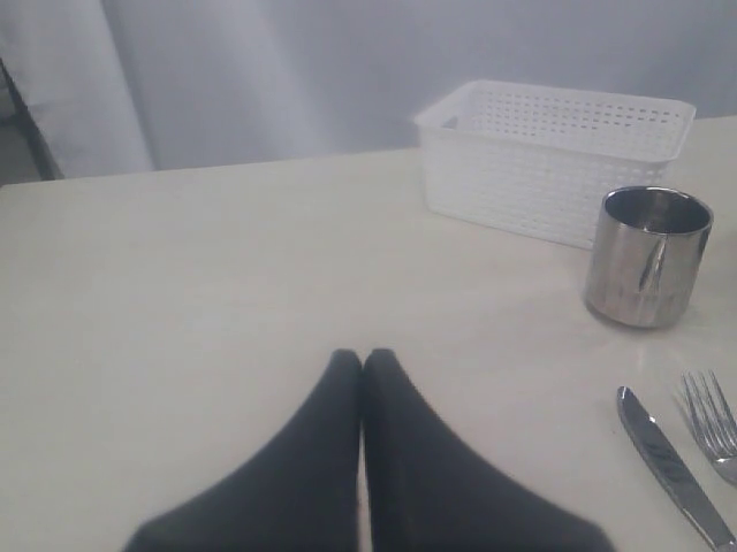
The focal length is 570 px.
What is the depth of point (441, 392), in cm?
36.2
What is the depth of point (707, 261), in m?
0.469
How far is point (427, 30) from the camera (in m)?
0.883
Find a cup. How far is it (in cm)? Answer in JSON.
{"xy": [625, 273], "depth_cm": 37.9}
